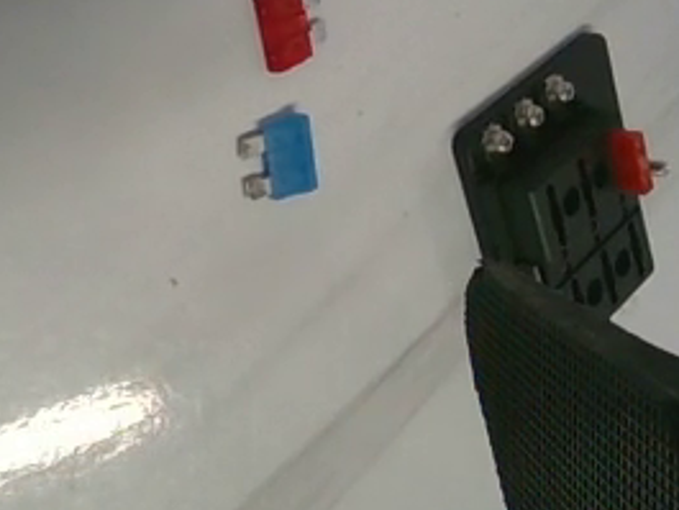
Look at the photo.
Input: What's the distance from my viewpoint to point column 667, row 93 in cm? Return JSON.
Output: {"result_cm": 35.4}
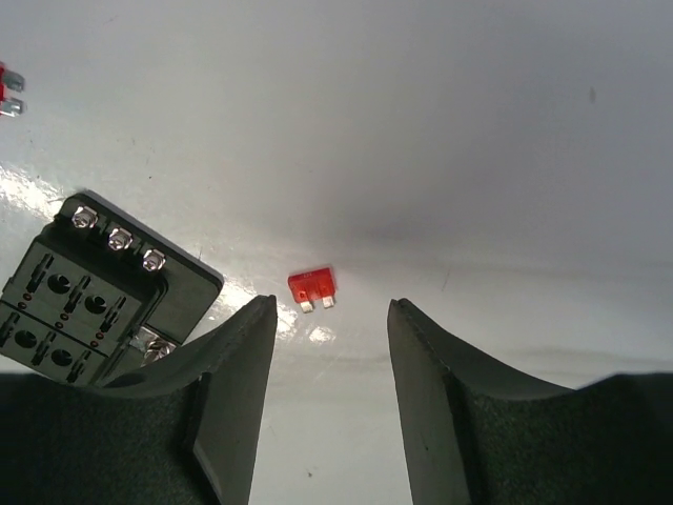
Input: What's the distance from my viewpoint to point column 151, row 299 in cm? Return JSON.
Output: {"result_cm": 17.0}
